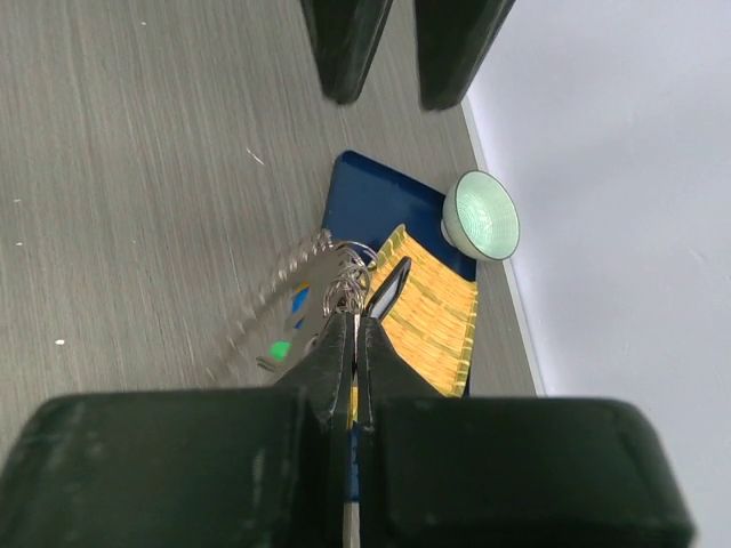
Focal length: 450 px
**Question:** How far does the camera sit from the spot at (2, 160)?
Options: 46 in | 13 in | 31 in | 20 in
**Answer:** 13 in

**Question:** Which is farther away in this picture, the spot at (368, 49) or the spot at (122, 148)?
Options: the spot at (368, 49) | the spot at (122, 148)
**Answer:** the spot at (122, 148)

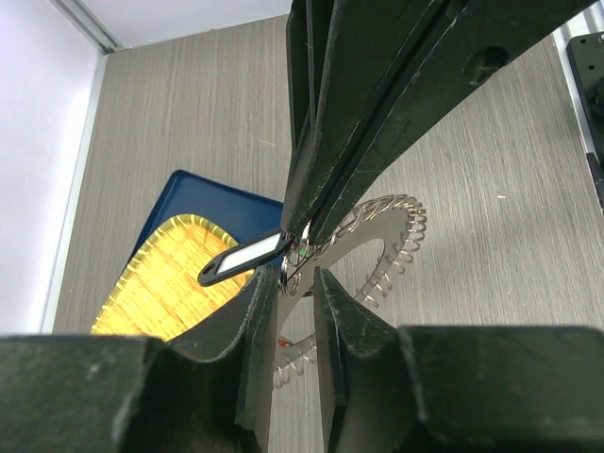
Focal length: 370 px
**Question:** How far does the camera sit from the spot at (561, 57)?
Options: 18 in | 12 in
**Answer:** 18 in

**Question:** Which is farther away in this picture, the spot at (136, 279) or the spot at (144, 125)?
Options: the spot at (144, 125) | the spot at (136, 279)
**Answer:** the spot at (144, 125)

